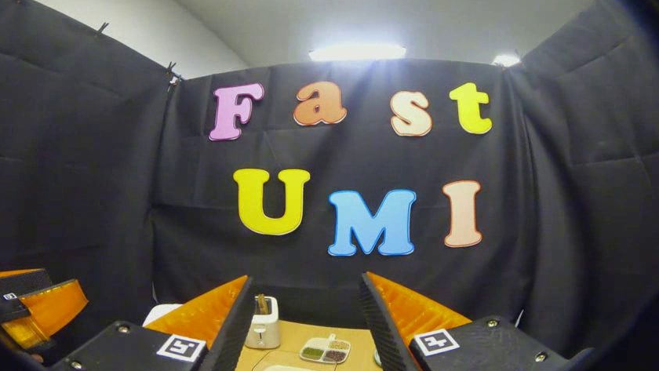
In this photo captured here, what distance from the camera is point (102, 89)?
71.8cm

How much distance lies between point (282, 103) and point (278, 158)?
303 mm

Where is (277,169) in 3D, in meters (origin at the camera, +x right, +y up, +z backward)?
(-0.219, 0.074, -1.037)

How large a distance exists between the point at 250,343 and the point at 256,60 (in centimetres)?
316.0

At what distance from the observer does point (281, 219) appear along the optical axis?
100.9 cm

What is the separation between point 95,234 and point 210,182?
640mm

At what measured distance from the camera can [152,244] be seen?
96.5 centimetres

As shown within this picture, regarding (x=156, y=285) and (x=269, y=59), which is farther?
(x=269, y=59)

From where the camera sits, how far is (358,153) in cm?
104.0

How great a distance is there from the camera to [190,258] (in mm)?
971

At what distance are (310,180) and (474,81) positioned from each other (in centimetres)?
103.7

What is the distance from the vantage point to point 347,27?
211.3 cm

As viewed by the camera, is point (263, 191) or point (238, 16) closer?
point (263, 191)

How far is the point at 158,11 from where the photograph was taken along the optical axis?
4.210 ft

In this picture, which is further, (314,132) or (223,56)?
(223,56)

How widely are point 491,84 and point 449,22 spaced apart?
5.181ft

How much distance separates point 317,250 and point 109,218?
3.163 feet

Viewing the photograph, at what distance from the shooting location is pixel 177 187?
102.1 centimetres

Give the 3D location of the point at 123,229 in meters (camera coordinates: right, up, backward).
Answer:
(-0.943, -0.251, -0.862)

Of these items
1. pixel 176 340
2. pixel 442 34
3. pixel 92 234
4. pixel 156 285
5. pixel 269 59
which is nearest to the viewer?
pixel 176 340

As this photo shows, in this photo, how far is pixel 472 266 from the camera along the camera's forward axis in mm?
889

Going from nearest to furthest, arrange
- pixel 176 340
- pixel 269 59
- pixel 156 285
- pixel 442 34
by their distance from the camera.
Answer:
pixel 176 340
pixel 156 285
pixel 442 34
pixel 269 59

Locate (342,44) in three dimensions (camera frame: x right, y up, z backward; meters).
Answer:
(0.191, 1.781, -2.403)
